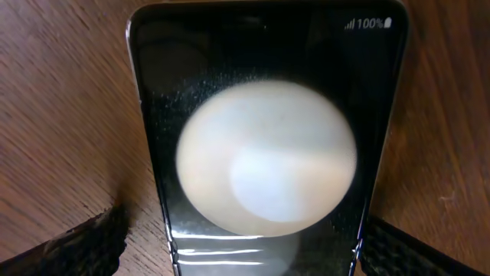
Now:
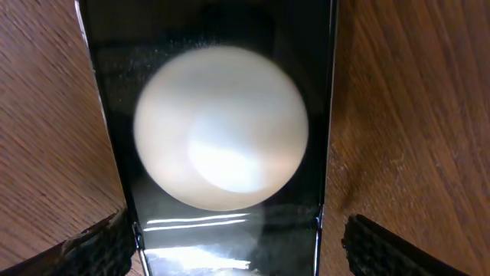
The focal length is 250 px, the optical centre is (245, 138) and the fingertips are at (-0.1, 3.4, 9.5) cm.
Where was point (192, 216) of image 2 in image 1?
[226, 238]
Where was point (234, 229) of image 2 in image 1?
[267, 254]
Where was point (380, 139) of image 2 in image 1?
[430, 175]
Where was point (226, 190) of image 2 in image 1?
[262, 218]
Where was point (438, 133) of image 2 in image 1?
out of view
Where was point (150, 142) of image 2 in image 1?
[191, 166]
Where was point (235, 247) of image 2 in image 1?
[266, 269]
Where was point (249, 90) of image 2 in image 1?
[299, 125]
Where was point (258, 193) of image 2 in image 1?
[294, 223]
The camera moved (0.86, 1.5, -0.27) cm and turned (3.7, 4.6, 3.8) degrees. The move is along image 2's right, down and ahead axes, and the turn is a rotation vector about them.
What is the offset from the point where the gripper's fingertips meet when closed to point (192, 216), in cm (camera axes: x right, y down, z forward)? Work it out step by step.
Same point in image 1: (226, 238)
Lens distortion: small
Corrected for the turn = (226, 238) rotated by (-3.7, -4.6, -3.8) degrees = (212, 260)
Disparity in y = 260 - 216 = 44 px
Pixels from centre = 260 - 138 = 122 px
Depth = (focal length * move down - pixels from centre * move ahead) / disparity = (250 * 1.5 - 122 * (-0.27)) / 44 = (375 - (-32.94)) / 44 = 407.94 / 44 = 9.3 cm
Right of the camera = (x - centre x) * depth / focal length = (192 - 245) * 9.3 / 250 = -2.0 cm
Down from the camera = (y - centre y) * depth / focal length = (216 - 138) * 9.3 / 250 = 2.9 cm
From the fingertips = (right, down, depth) - fingertips = (-2.0, 2.9, 9.3) - (-0.1, 3.4, 9.5) = (-1.9, -0.5, -0.2) cm
Between the fingers? yes
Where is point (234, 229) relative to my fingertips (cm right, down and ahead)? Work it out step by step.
Same point in image 1: (267, 254)
Lens distortion: small
Corrected for the turn = (267, 254) rotated by (-3.7, -4.6, -3.8) degrees = (256, 272)
Disparity in y = 272 - 229 = 43 px
Pixels from centre = 272 - 138 = 134 px
Depth = (focal length * move down - pixels from centre * move ahead) / disparity = (250 * 1.5 - 134 * (-0.27)) / 43 = (375 - (-36.18)) / 43 = 411.18 / 43 = 9.6 cm
Right of the camera = (x - centre x) * depth / focal length = (234 - 245) * 9.6 / 250 = -0.4 cm
Down from the camera = (y - centre y) * depth / focal length = (229 - 138) * 9.6 / 250 = 3.5 cm
From the fingertips = (right, down, depth) - fingertips = (-0.4, 3.5, 9.6) - (-0.1, 3.4, 9.5) = (-0.3, 0.1, 0.1) cm
Between the fingers? yes
